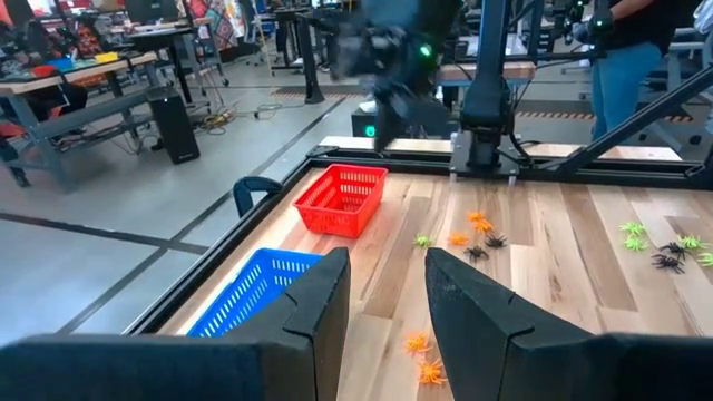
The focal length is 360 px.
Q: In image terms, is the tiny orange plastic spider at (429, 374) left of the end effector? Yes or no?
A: No
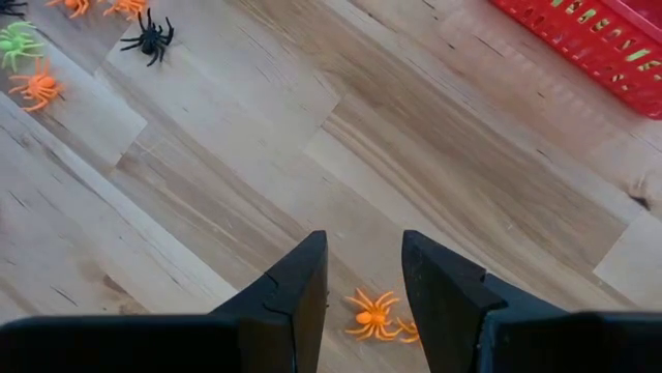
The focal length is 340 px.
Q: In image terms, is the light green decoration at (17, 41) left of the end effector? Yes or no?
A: Yes
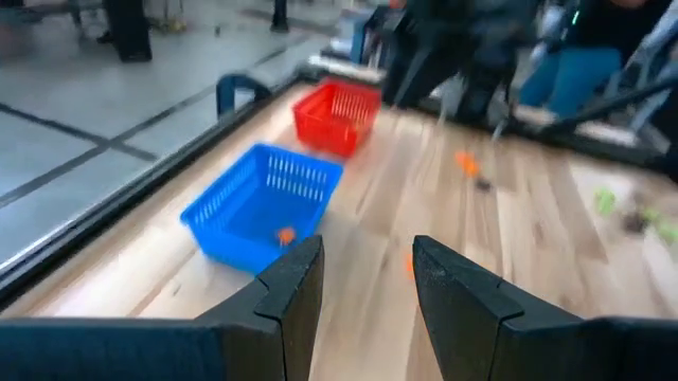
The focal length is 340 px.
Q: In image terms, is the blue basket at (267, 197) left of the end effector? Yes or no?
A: Yes
